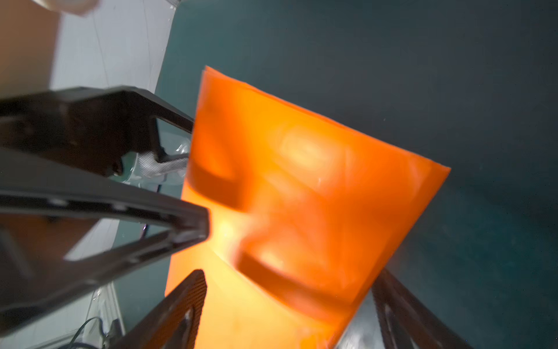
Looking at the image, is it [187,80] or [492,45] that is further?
[187,80]

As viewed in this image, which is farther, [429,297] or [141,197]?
[429,297]

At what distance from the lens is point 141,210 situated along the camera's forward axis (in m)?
0.08

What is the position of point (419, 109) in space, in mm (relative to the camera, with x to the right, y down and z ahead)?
(111, -47, 158)

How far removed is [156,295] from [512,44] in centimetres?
57.0

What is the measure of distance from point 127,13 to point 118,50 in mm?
82

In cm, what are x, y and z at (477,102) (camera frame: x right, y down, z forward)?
(13.8, -4.5, 13.8)

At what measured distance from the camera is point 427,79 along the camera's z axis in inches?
6.20

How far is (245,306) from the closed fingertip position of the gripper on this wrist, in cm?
4.9

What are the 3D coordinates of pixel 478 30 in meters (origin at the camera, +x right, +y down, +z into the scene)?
(0.144, -0.096, 0.142)

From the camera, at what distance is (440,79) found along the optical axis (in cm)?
15.2

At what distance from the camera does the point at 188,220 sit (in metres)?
0.09

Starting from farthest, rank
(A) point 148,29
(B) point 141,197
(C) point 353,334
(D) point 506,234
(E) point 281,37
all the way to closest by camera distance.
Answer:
(A) point 148,29, (E) point 281,37, (C) point 353,334, (D) point 506,234, (B) point 141,197

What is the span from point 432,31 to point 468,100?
0.205ft

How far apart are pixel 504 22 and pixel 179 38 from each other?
0.58 m

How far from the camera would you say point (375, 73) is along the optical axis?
0.18m

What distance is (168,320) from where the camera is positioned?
73 mm

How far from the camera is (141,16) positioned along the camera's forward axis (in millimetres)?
485

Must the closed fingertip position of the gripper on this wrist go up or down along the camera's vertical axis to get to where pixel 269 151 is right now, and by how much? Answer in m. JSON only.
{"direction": "up", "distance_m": 0.060}

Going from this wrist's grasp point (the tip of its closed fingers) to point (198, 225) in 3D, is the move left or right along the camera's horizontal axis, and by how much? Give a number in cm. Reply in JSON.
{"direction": "left", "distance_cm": 4.0}

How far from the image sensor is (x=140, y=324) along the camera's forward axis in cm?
6.7

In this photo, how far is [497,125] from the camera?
0.428 ft

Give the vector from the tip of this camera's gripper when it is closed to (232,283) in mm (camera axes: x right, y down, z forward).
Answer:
(-32, 16, 29)

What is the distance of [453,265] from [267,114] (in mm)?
157

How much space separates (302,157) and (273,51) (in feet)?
0.75

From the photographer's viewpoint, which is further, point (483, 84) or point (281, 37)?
point (281, 37)

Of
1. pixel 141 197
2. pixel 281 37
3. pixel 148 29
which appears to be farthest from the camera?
pixel 148 29
